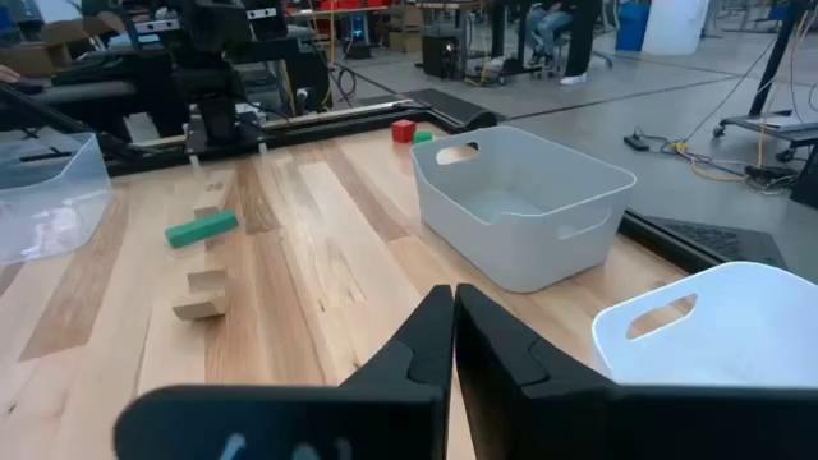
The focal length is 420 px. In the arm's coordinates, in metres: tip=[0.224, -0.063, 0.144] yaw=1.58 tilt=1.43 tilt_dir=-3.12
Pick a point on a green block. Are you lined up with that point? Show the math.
Green block: pixel (197, 230)
Spot straight below the gripper: below the image
Error right in the image ≈ -0.256 m
Error up in the image ≈ 0.309 m
Image right, in the arm's axes = (cos(yaw), sin(yaw)) = (cos(1.58), sin(1.58)) = (-0.009, 1.000)
Image up, in the arm's axes = (-sin(yaw), cos(yaw)) = (-1.000, -0.009)
Move = error right × image right + error up × image up = -0.256 × (-0.009, 1.000) + 0.309 × (-1.000, -0.009) = (-0.307, -0.259) m
Target = tip + move = (0.224, -0.063) + (-0.307, -0.259) = (-0.083, -0.322) m
Length of the move = √((-0.307)² + (-0.259)²) = 0.402 m
Lined up (within 0.02 m)? 0.402 ≥ 0.02, so no
